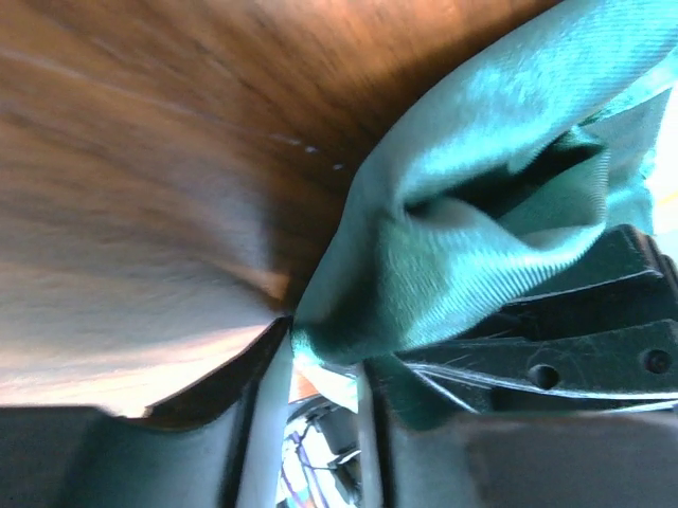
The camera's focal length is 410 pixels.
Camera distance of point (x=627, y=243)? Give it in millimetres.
About 145 millimetres
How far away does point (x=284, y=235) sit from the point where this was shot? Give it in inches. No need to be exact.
About 4 inches
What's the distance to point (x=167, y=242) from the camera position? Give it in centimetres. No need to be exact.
About 8 centimetres
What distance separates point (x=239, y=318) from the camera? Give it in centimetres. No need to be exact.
About 13 centimetres
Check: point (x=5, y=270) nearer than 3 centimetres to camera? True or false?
False
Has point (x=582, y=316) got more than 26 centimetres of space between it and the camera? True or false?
False
